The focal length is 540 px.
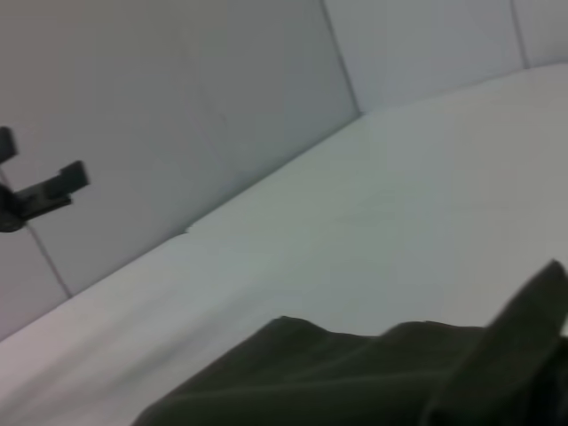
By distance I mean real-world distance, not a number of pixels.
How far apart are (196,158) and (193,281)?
0.389 meters

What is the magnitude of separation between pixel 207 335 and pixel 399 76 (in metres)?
0.873

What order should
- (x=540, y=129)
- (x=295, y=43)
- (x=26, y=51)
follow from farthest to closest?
(x=295, y=43), (x=26, y=51), (x=540, y=129)

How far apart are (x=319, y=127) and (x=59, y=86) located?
1.892 feet

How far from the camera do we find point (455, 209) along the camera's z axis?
1.772 feet

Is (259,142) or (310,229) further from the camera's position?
(259,142)

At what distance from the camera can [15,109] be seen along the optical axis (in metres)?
0.796

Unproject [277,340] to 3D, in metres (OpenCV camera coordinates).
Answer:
(-0.009, 0.100, 0.429)

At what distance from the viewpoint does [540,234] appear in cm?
42.3

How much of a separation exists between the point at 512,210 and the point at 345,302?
174mm

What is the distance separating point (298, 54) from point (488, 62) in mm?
395

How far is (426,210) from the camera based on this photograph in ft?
1.865

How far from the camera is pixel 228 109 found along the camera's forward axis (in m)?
1.061

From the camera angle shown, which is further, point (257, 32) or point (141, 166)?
point (257, 32)

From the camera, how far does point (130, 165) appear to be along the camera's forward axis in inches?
36.07

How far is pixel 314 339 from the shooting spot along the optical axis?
0.405m

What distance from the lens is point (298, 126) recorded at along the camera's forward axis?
1186 millimetres

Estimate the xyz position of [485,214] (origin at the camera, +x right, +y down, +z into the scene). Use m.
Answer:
(0.182, 0.000, 0.499)

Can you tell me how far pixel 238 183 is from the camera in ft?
3.514

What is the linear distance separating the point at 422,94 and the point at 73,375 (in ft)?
3.013

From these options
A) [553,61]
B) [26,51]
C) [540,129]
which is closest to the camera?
[540,129]

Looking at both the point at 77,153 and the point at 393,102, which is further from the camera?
the point at 393,102

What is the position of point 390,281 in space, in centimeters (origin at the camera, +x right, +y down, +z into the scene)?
(8.5, 5.6, 44.8)
